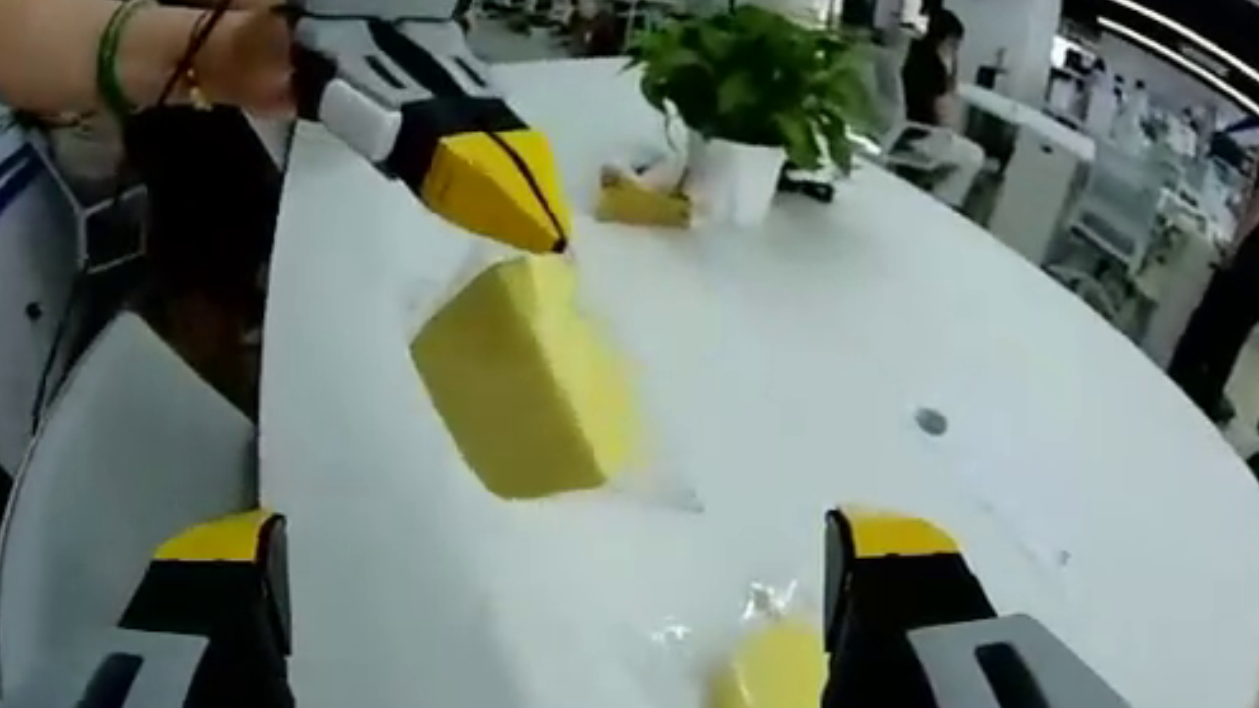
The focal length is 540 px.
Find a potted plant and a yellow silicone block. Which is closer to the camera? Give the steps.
Potted plant: at (770, 92), depth: about 62.9 cm
Yellow silicone block: at (529, 384), depth: about 19.1 cm
Comparison: 19.1 < 62.9
Closer: yellow silicone block
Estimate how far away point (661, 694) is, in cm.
25.6
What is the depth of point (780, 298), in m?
0.611
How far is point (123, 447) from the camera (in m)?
0.269
